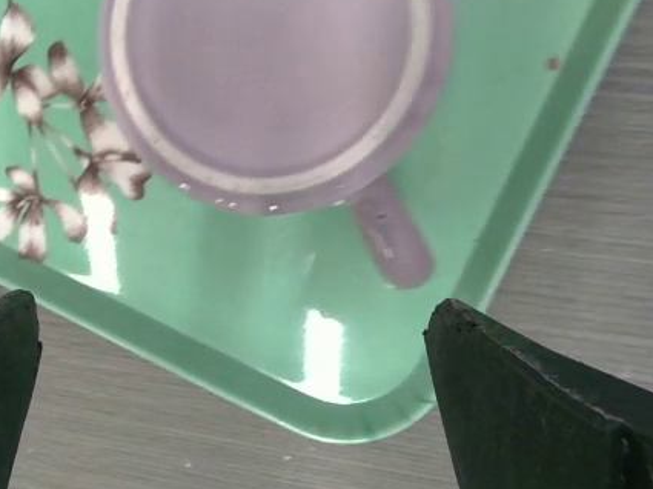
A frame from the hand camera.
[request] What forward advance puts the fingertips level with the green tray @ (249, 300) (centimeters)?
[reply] about 7.7 cm
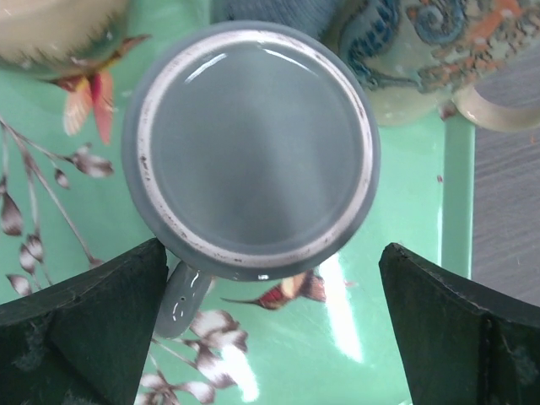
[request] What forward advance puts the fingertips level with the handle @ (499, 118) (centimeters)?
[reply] about 10.4 cm
